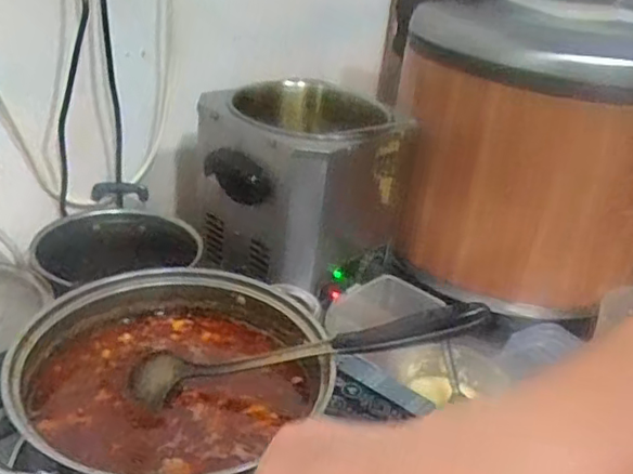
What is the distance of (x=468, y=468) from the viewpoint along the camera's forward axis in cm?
21.6

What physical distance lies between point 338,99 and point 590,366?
2.085ft

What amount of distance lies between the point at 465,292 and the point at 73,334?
1.600 feet

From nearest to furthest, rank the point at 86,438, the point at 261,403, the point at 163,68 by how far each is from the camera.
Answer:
the point at 86,438, the point at 261,403, the point at 163,68

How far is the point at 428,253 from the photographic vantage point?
85.6 centimetres

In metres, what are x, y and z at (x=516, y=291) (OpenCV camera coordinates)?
(0.261, 0.072, 0.871)

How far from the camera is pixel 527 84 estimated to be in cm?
69.7

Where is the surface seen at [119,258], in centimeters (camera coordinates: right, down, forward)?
(-23.7, 2.5, 80.2)

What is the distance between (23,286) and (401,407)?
40.1 cm

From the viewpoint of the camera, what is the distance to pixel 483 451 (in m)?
0.222

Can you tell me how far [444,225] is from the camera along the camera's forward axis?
827 mm

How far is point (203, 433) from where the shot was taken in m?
0.490

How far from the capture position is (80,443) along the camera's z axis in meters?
0.466

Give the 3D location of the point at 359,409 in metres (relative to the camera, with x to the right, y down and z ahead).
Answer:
(0.042, 0.168, 0.646)

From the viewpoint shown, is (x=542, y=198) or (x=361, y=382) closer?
(x=361, y=382)

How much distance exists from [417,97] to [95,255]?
1.401ft

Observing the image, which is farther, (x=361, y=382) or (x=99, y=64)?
(x=99, y=64)

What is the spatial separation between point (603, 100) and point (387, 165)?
0.238m

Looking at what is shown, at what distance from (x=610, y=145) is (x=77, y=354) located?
0.573m

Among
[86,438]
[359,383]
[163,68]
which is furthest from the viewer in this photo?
[163,68]

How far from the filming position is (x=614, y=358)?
245 mm

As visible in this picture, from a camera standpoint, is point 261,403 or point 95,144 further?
point 95,144

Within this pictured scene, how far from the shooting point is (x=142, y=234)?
798 millimetres
